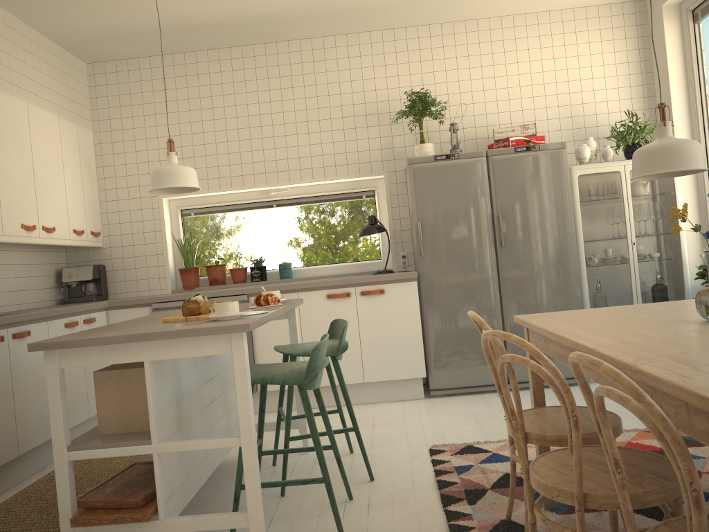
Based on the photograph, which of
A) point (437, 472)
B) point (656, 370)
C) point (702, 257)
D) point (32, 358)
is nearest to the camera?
point (656, 370)

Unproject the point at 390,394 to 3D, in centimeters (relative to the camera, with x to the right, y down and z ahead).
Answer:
(27, 97, 448)

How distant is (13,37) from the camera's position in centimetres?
407

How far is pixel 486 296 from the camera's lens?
14.5ft

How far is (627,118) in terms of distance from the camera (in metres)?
4.52

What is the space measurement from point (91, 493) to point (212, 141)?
331cm

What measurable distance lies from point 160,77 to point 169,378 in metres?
3.44

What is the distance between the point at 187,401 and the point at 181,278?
265cm

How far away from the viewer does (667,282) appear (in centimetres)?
444

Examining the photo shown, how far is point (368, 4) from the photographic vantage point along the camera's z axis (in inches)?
176

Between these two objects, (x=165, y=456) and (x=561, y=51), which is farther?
(x=561, y=51)

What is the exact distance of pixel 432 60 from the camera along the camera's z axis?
195 inches

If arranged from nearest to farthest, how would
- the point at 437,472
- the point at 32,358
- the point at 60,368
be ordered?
the point at 60,368, the point at 437,472, the point at 32,358

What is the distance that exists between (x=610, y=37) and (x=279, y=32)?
2632 mm

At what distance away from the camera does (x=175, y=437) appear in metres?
2.38

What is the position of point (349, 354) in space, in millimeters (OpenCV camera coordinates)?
(-38, 671, 4441)

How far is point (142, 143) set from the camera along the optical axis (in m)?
5.08

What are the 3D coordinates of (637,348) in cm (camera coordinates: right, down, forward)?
(70, 21, 151)

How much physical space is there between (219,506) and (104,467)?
111 cm

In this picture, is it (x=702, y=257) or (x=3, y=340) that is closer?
(x=3, y=340)

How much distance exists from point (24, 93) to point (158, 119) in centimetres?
111

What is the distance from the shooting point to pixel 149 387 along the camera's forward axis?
2185mm

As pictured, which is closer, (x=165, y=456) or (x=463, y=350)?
(x=165, y=456)
